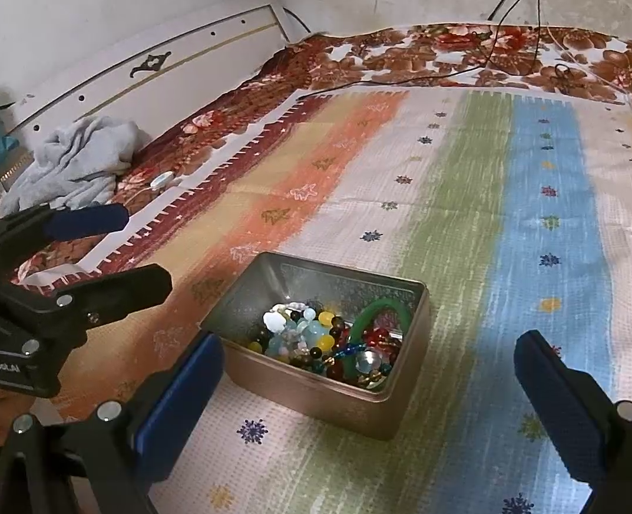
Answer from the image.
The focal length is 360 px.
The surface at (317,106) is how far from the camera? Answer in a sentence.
Along the camera's viewing axis, the surface at (317,106) is 754 mm out.
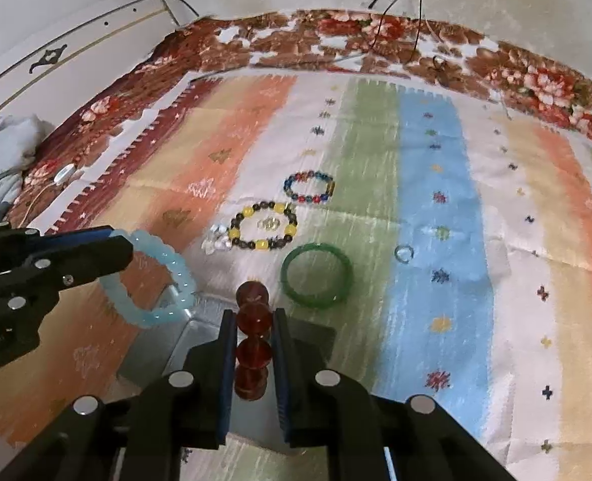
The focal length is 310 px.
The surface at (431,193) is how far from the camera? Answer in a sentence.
Along the camera's viewing axis, the surface at (431,193) is 381 mm out.
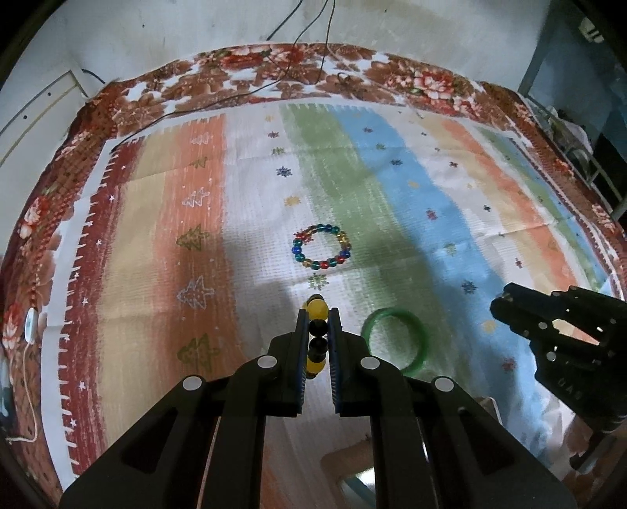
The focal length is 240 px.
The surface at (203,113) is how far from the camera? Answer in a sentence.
Along the camera's viewing axis, the surface at (203,113) is 417 mm out.
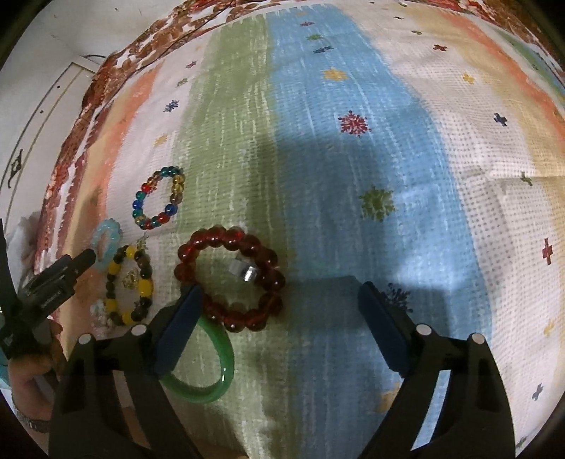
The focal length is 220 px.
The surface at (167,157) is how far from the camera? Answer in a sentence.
Along the camera's viewing axis, the surface at (167,157) is 185 mm out.
